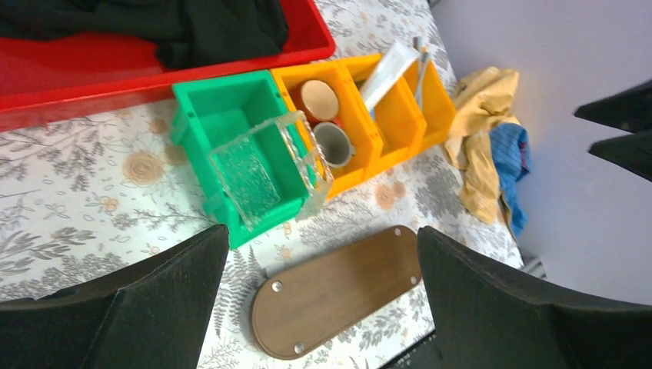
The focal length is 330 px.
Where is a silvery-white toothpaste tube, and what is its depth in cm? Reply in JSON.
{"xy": [401, 55], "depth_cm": 53.4}
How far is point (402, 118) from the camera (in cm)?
56.3
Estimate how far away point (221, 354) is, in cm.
36.2
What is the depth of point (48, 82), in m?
0.34
